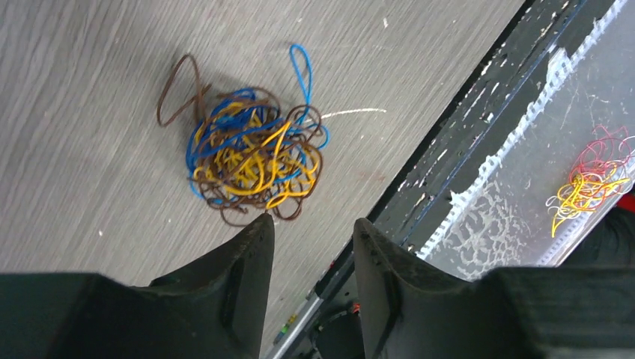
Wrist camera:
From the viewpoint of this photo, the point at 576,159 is 488 mm away.
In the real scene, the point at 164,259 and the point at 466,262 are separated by 423 mm, point to point.
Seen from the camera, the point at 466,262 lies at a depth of 489 mm.
